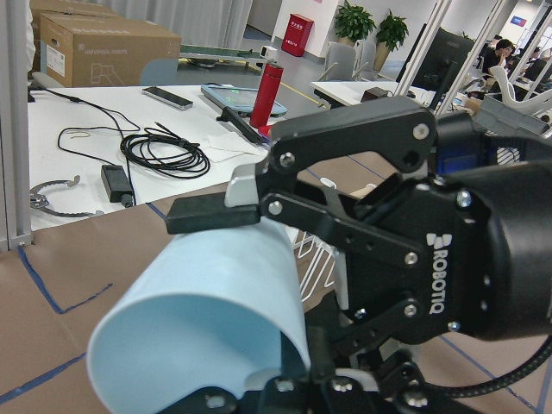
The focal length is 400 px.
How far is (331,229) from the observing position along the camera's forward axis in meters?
0.154

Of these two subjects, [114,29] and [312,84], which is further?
[114,29]

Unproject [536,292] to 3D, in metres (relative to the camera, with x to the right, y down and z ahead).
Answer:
(0.093, 0.030, 0.144)

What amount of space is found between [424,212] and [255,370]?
3.88 inches

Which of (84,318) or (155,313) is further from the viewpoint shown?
(84,318)

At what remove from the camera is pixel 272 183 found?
6.05 inches

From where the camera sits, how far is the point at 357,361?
19.7 cm

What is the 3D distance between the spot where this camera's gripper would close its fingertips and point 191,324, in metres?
0.053

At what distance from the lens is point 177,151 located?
1.111 metres

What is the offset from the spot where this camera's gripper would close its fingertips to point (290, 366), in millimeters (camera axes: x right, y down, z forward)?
(-9, -7, -33)

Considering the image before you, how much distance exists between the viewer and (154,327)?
164 mm

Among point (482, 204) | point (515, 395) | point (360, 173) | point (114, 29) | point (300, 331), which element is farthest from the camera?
point (114, 29)

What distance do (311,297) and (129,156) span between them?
60.8 centimetres

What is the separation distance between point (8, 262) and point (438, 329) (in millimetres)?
582

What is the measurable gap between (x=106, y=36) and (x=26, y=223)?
2528mm

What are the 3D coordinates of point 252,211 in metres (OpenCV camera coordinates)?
(-0.010, 0.001, 0.156)

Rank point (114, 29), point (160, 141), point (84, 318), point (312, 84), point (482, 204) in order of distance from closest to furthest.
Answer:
point (482, 204), point (84, 318), point (160, 141), point (312, 84), point (114, 29)

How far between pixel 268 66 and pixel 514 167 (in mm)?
1252

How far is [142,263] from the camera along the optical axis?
633 millimetres

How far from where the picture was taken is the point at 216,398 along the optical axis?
0.105 m

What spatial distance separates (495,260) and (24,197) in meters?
0.580

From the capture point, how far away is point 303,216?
0.502 feet

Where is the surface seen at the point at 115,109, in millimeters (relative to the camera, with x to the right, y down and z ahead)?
(-493, -299, 1211)

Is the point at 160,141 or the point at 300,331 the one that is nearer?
the point at 300,331

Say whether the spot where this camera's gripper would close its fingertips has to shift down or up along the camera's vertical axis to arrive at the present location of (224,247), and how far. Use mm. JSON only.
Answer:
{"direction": "up", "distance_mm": 43}

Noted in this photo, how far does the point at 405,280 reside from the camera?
170 mm

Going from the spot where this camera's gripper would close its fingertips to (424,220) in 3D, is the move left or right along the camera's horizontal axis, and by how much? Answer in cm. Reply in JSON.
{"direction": "right", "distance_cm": 4.6}
